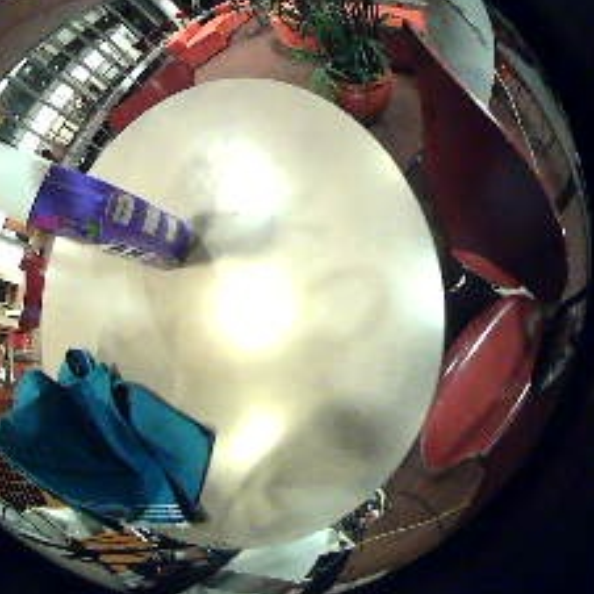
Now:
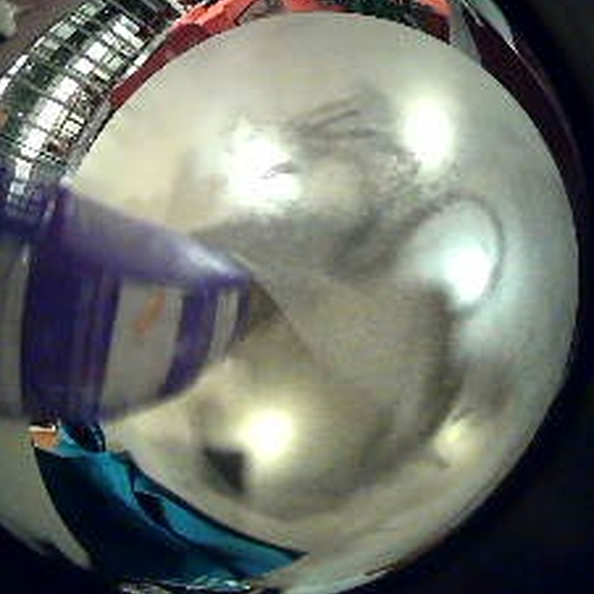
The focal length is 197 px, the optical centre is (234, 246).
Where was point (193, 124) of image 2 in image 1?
[169, 162]
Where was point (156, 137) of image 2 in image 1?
[148, 167]
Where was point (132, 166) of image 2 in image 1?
[133, 183]
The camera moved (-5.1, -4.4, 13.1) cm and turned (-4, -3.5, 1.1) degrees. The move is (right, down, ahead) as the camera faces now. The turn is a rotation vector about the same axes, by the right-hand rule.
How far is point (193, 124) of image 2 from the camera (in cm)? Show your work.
Same point in image 1: (169, 162)
Lens distortion: too large to triangulate
Estimated depth ~ 15.7 cm
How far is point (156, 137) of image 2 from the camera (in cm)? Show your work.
Same point in image 1: (148, 167)
Lens distortion: too large to triangulate
Estimated depth ~ 19.1 cm
